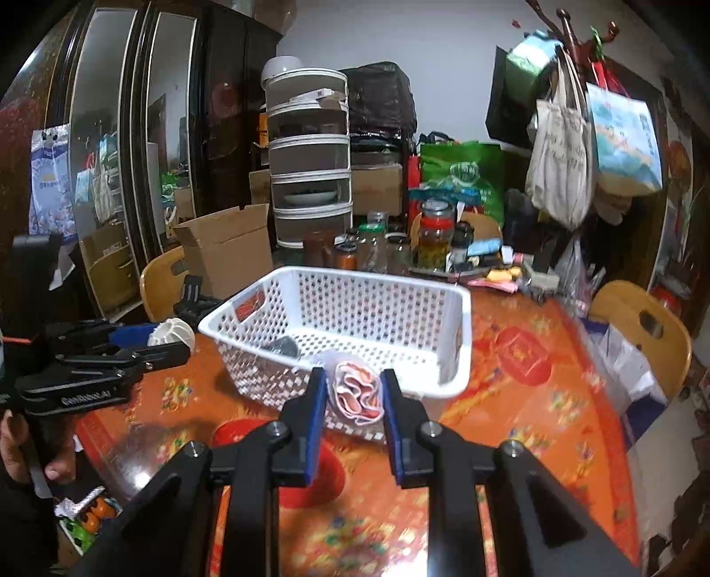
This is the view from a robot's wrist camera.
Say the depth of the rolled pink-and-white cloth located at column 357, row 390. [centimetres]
12.5cm
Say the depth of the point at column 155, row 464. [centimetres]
26.0cm
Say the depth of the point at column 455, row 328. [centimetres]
37.6cm
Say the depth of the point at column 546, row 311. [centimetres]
56.5cm
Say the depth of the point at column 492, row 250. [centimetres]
71.0cm
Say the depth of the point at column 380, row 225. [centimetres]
66.6cm
